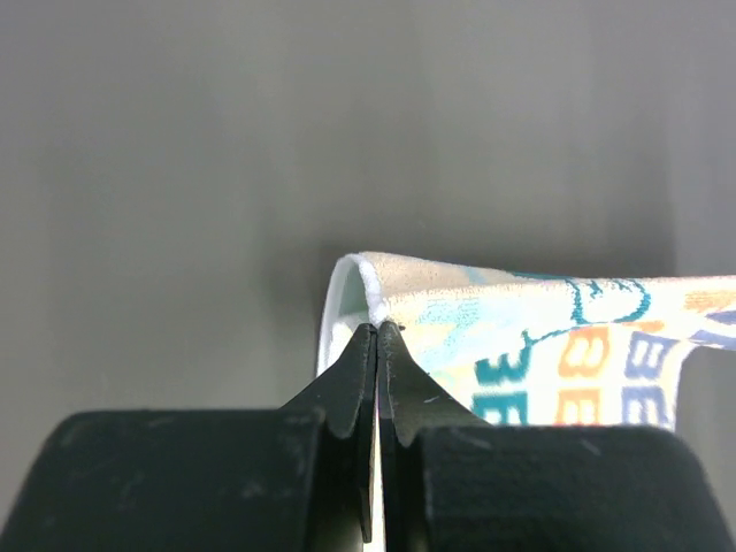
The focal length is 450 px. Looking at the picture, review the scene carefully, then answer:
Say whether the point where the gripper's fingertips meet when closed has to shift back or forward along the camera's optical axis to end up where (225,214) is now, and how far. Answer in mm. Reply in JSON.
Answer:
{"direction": "forward", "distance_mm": 34}

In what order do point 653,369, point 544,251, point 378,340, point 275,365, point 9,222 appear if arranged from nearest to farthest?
1. point 378,340
2. point 9,222
3. point 275,365
4. point 544,251
5. point 653,369

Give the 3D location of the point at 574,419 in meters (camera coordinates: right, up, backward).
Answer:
(0.116, -0.083, -0.259)

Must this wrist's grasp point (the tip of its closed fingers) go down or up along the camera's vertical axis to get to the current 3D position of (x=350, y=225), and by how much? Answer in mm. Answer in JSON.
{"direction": "up", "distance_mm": 43}

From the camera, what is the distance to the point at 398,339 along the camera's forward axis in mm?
126

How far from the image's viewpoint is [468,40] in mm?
239

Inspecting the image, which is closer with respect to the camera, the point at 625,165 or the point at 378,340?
the point at 378,340

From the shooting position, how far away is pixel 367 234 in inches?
8.36

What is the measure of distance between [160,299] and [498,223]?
0.17 meters

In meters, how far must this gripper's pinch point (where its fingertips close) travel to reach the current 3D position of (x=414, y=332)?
0.01

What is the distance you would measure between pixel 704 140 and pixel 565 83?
15.4 cm

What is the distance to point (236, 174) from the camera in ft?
0.61

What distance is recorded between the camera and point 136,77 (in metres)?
0.17

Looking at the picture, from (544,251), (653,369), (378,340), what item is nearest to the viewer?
(378,340)

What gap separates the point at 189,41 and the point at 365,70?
0.08 m

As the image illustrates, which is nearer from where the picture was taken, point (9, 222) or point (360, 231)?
point (9, 222)

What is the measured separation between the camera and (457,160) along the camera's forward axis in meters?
0.23

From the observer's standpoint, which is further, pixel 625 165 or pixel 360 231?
pixel 625 165

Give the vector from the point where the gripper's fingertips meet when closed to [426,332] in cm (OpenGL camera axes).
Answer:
(1.7, 0.0, -0.4)

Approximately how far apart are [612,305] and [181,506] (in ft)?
0.64

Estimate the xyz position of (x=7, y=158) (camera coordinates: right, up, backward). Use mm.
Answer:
(-124, 40, -151)

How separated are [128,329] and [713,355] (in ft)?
1.31

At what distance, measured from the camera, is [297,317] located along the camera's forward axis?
197mm

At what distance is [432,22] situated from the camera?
229 mm

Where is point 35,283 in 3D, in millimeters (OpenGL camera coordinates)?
(-118, -2, -154)

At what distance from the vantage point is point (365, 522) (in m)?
0.07

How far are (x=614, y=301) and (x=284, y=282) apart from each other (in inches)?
5.51
